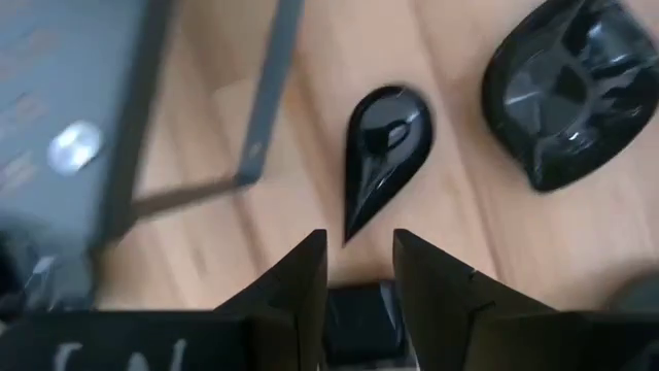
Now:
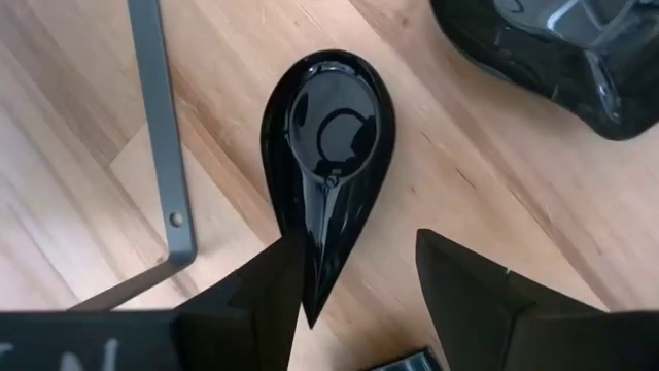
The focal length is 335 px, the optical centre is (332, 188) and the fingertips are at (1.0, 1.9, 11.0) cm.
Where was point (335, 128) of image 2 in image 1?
[394, 131]
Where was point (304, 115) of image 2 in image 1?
[377, 117]
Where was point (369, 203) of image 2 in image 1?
[398, 187]
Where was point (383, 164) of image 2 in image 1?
[413, 170]
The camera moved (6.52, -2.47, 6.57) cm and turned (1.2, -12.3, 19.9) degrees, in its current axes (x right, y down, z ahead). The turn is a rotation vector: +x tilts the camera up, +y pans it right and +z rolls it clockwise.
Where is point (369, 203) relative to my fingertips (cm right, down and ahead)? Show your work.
Same point in image 1: (398, 187)
Lens distortion: small
Corrected for the turn = (398, 187) rotated by (-1.2, 12.3, -19.9) degrees = (472, 157)
Parallax in x = 472 - 369 = 103 px
Pixels from centre = 472 - 332 = 140 px
Depth = (focal length × move right - pixels from centre × move ahead) / parallax = (335 × 6.52 - 140 × 6.57) / 103 = (2184.2 - 919.8) / 103 = 1264.4 / 103 = 12.3 cm
Right of the camera = (x - centre x) × depth / focal length = (369 - 332) × 12.3 / 335 = 1.4 cm
Down from the camera = (y - centre y) × depth / focal length = (203 - 188) × 12.3 / 335 = 0.6 cm
From the fingertips = (right, down, depth) - fingertips = (1.4, 0.6, 12.3) - (1.0, 1.9, 11.0) = (0.4, -1.3, 1.3) cm
Between the fingers? no
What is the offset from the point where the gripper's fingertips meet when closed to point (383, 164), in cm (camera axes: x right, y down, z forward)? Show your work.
Same point in image 1: (413, 170)
Lens distortion: small
Corrected for the turn = (413, 170) rotated by (-1.2, 12.3, -19.9) degrees = (482, 134)
Parallax in x = 482 - 383 = 99 px
Pixels from centre = 482 - 332 = 150 px
Depth = (focal length × move right - pixels from centre × move ahead) / parallax = (335 × 6.52 - 150 × 6.57) / 99 = (2184.2 - 985.5) / 99 = 1198.7 / 99 = 12.1 cm
Right of the camera = (x - centre x) × depth / focal length = (383 - 332) × 12.1 / 335 = 1.8 cm
Down from the camera = (y - centre y) × depth / focal length = (164 - 188) × 12.1 / 335 = -0.9 cm
From the fingertips = (right, down, depth) - fingertips = (1.8, -0.9, 12.1) - (1.0, 1.9, 11.0) = (0.8, -2.8, 1.1) cm
Between the fingers? no
